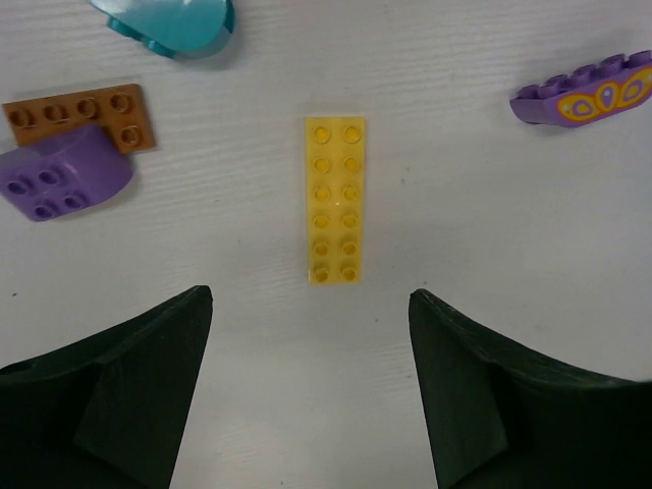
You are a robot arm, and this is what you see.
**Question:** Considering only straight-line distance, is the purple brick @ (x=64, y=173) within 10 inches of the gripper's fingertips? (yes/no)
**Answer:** yes

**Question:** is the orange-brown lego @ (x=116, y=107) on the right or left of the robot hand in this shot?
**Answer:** left

